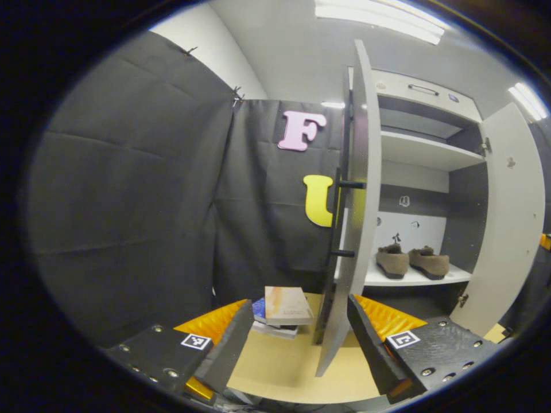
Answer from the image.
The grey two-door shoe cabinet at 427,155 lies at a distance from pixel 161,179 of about 109 cm.
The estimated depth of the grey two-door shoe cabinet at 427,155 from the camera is 47 cm.
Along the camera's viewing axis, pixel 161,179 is 71 cm out.
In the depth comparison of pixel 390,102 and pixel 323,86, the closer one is pixel 390,102.
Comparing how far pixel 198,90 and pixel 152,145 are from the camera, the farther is pixel 198,90.
